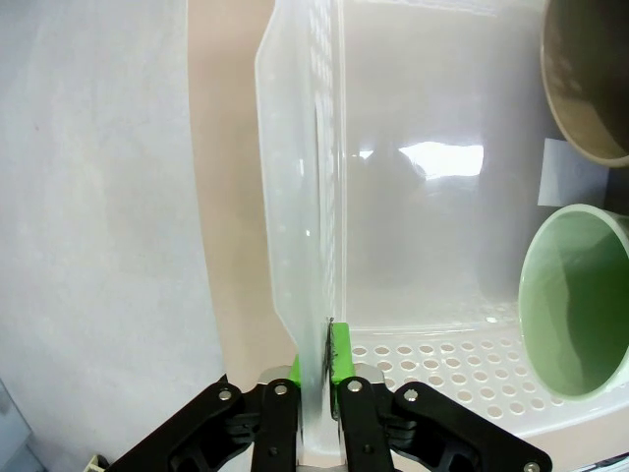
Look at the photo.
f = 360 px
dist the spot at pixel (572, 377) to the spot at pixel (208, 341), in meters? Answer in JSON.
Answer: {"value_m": 1.466}
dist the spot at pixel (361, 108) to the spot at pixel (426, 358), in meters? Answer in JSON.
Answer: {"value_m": 0.144}
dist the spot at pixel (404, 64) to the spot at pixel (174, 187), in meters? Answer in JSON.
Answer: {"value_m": 1.173}
